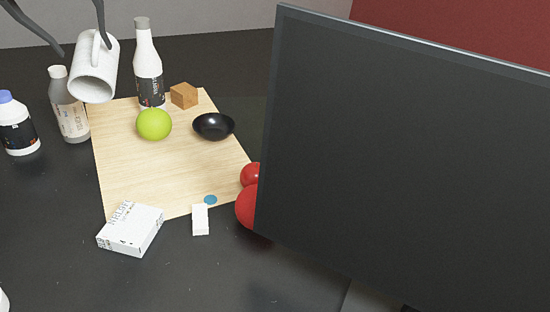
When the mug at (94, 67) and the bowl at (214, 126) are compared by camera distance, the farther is the bowl.
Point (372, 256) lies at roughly 17.8 in from the camera.
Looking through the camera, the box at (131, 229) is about 22.5 in away.
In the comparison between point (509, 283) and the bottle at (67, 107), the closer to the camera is point (509, 283).
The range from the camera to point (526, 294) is 14.9 in.
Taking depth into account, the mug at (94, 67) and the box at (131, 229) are 10.1 in apart.
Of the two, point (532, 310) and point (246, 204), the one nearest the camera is point (532, 310).
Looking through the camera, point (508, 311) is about 15.8 in away.
